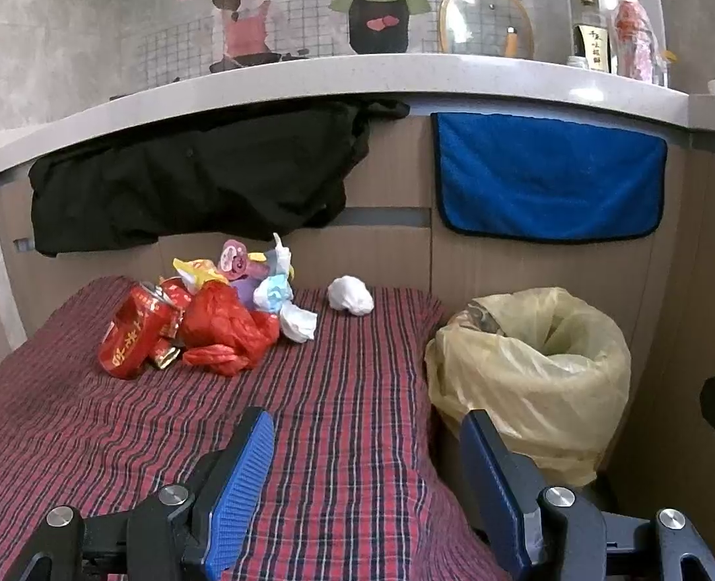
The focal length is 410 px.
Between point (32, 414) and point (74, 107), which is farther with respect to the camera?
point (74, 107)

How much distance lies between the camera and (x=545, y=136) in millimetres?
481

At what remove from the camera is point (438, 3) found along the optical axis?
0.891m

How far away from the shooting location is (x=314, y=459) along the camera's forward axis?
0.300 meters

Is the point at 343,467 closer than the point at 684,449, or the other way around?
the point at 343,467

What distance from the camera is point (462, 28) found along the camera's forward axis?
871mm

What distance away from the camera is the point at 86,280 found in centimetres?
67.6

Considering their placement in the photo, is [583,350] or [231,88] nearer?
[583,350]

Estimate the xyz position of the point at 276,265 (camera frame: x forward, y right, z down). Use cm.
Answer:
(46.8, -9.5, -3.0)

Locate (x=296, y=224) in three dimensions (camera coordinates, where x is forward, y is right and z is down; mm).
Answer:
(535, -81, -88)

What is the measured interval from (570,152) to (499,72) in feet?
0.481

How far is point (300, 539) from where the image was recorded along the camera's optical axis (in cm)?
22.8

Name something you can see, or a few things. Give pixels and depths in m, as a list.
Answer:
- crumpled red plastic bag [226, 333]: 0.399 m
- black cloth [193, 178]: 0.544 m
- desk [166, 430]: 0.328 m
- white crumpled tissue [298, 321]: 0.462 m
- blue towel [550, 178]: 0.501 m
- red can [136, 338]: 0.390 m

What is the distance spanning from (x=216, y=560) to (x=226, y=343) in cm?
35.6

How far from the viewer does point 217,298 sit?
16.60 inches

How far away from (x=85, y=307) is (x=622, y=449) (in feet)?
3.392

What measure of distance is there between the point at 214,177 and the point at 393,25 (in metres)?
0.758

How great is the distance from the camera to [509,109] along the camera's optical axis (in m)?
0.490
